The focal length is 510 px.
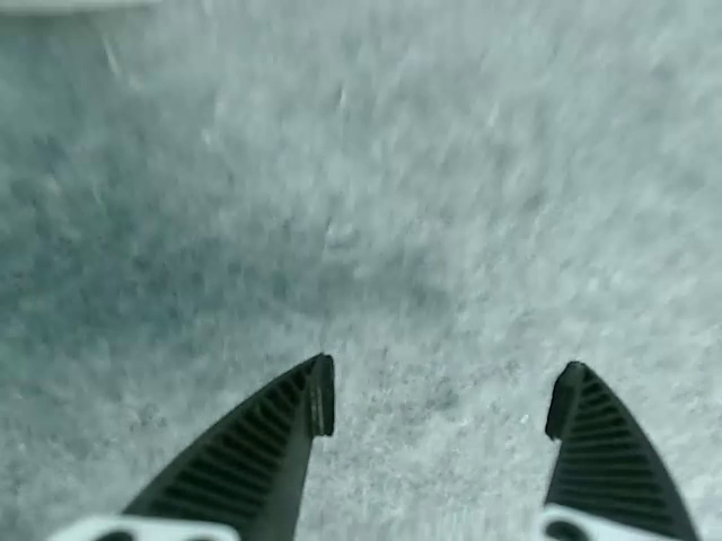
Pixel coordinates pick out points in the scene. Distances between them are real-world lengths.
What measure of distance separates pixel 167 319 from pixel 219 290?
1.8 cm

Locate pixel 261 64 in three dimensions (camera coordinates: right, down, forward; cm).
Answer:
(-3.5, -6.4, 15.8)

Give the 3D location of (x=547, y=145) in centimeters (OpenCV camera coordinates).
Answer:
(5.5, -4.0, 16.2)

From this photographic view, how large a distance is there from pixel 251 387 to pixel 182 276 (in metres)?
0.041

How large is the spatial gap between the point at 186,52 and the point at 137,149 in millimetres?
33

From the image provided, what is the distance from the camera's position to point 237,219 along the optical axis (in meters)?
0.158

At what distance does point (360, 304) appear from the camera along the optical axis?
162 mm

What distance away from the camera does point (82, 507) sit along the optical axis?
16.1cm

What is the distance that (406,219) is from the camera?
0.160m

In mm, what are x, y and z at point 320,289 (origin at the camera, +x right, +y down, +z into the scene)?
(-17, 6, 161)

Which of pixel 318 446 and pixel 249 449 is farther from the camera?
pixel 318 446

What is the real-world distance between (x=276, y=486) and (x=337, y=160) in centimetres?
10.1

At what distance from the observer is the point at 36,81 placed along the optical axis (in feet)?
0.507

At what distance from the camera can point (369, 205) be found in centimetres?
16.0

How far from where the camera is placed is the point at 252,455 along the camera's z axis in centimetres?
9.1

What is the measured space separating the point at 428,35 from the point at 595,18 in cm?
5.4

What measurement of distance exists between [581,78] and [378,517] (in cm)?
15.6

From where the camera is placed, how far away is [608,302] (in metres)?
0.165

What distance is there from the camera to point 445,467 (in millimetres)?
166

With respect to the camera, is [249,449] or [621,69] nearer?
[249,449]

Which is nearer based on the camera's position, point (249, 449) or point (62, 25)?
point (249, 449)
